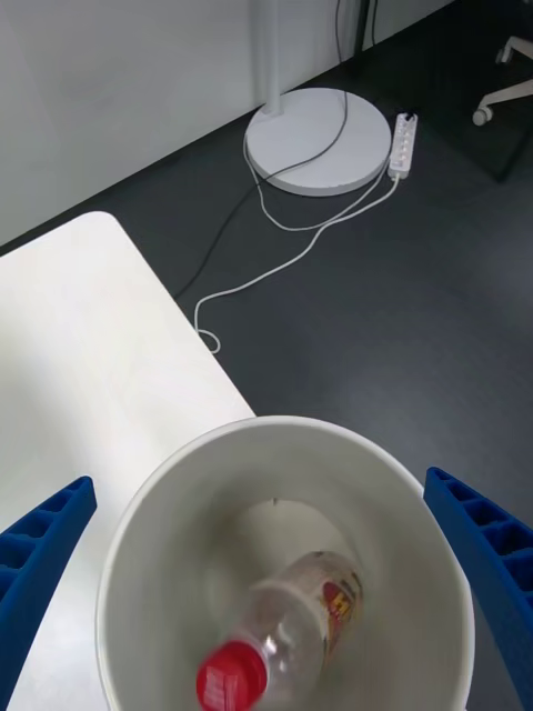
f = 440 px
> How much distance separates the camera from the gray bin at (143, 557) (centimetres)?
29 centimetres
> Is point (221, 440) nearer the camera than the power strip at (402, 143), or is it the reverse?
point (221, 440)
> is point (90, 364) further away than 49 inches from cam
nope
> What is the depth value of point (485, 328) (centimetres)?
135 centimetres
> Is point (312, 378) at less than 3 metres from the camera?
yep
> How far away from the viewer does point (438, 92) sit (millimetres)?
1895 millimetres
